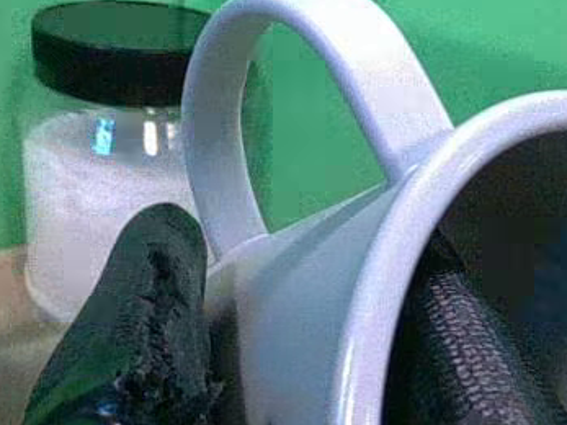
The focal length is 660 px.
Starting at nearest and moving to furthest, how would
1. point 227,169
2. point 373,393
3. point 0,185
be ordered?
1. point 373,393
2. point 227,169
3. point 0,185

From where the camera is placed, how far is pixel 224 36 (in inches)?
4.16

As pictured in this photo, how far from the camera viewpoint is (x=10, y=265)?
38.7 cm

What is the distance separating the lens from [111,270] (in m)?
0.076

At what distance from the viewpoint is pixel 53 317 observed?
340 millimetres

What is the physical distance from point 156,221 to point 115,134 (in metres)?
0.209

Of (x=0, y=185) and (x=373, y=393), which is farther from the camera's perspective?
(x=0, y=185)

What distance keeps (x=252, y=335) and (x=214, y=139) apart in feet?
0.172

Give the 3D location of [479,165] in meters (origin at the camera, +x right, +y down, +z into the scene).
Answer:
(0.020, -0.005, 0.069)

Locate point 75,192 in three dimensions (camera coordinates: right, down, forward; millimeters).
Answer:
(-96, -9, 299)

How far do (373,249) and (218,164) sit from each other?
65mm

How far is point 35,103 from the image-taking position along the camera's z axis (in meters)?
0.301

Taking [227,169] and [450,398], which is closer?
[450,398]

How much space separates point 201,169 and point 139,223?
3.7 centimetres

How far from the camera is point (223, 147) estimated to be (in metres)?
0.122

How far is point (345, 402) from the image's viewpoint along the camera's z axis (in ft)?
0.193

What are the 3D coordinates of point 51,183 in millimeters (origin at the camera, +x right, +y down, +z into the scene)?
(-110, -14, 306)

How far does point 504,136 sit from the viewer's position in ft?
0.231

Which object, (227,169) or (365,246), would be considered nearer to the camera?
(365,246)

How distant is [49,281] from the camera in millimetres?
329

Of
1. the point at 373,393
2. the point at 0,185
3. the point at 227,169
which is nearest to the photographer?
the point at 373,393
